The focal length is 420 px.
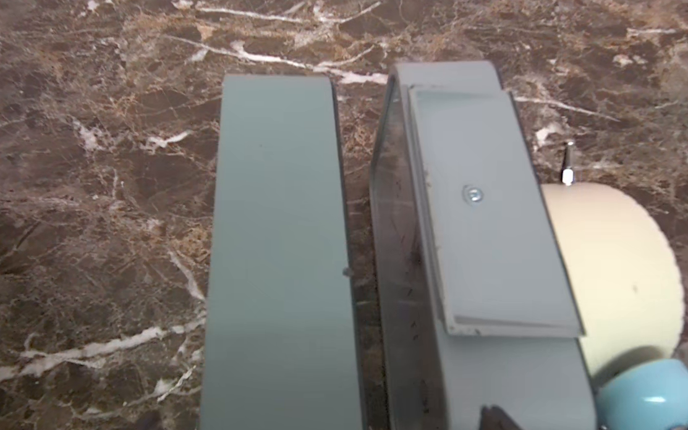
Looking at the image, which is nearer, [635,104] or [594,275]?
[594,275]

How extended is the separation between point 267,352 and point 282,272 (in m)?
0.021

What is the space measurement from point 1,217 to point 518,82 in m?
0.349

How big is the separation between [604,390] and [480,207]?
0.259ft

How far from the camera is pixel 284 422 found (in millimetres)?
104

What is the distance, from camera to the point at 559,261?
133mm

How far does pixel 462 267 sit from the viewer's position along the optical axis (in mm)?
129

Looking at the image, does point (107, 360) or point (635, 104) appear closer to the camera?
point (107, 360)

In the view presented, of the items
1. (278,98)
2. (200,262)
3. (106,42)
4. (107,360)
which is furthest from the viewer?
(106,42)

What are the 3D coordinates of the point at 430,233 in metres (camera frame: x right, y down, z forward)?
(0.027, 0.005, 0.135)

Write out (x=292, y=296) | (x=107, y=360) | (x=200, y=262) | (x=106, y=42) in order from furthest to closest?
(x=106, y=42) > (x=200, y=262) > (x=107, y=360) > (x=292, y=296)

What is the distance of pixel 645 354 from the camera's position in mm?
162

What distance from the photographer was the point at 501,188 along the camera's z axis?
5.61 inches

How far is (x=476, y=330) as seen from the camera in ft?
0.394

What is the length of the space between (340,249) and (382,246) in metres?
0.116

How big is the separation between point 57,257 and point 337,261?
0.182m

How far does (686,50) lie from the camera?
34.8cm

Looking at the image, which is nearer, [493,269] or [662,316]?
[493,269]

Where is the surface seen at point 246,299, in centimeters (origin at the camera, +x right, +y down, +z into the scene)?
(-2.7, 2.2, 11.5)

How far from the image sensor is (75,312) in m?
0.208

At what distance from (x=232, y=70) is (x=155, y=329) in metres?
0.173

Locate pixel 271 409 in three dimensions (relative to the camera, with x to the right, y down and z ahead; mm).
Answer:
(-18, 45, 104)

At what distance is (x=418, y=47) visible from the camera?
12.56 inches
